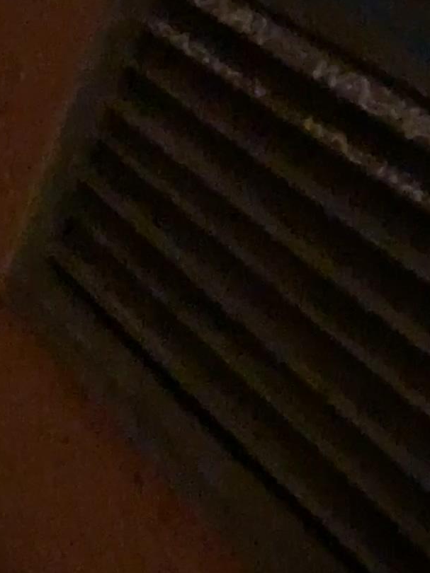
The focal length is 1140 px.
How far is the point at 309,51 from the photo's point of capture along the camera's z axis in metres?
0.69

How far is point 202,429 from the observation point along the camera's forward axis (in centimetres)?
73

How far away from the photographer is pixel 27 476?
2.90 ft

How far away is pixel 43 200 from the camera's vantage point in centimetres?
88

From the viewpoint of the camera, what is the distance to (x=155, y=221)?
30.4 inches

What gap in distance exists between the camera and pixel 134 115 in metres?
0.80

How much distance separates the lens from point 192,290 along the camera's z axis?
2.43 feet
